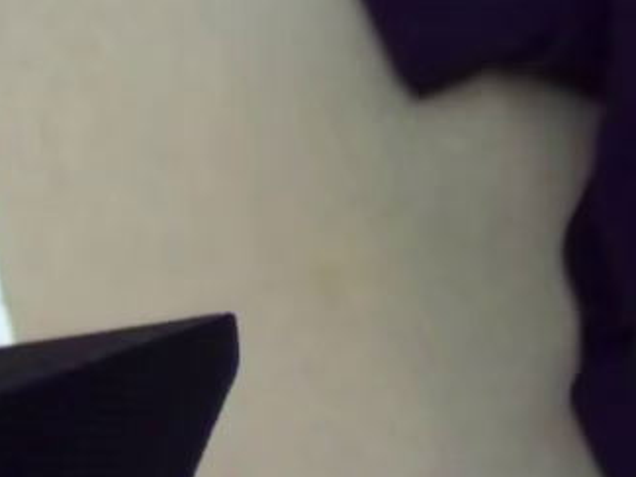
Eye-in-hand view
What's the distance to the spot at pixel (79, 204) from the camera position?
257 millimetres.
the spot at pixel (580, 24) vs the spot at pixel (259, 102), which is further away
The spot at pixel (259, 102).
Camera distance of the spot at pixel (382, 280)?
230 millimetres.
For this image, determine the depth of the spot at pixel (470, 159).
219 millimetres.
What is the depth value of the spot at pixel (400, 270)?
228 millimetres.
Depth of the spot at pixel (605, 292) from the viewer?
204 millimetres.
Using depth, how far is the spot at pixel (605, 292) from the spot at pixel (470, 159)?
63 millimetres.
